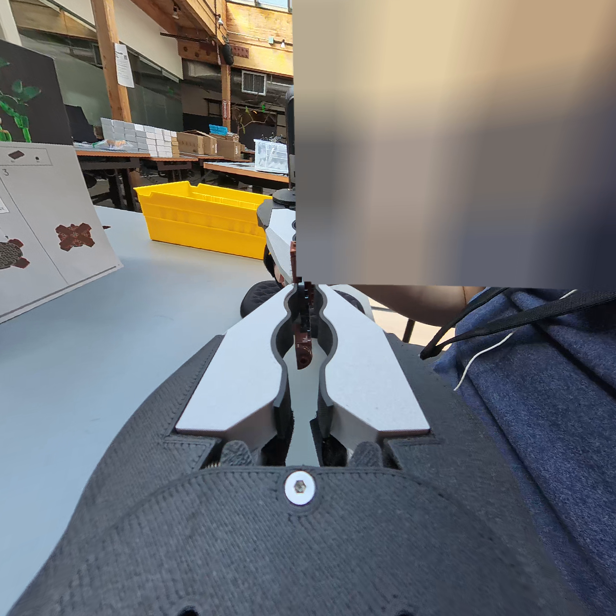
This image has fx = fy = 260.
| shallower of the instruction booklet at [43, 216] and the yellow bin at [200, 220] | the instruction booklet |
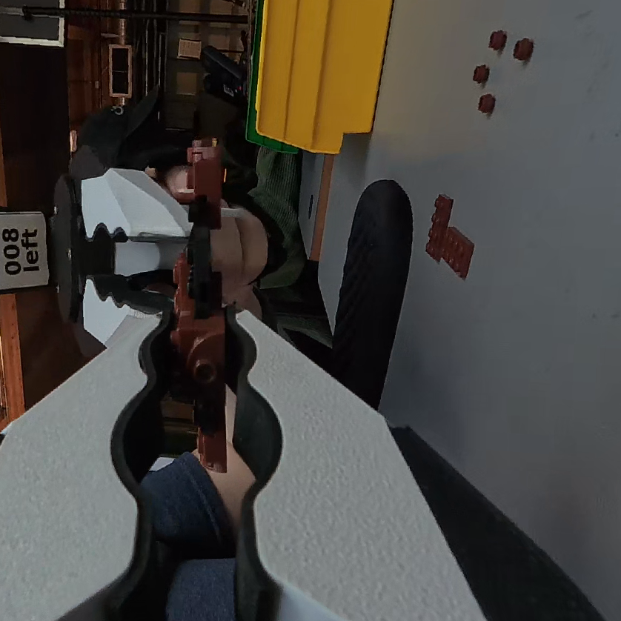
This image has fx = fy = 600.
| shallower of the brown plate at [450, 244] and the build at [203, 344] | the build |
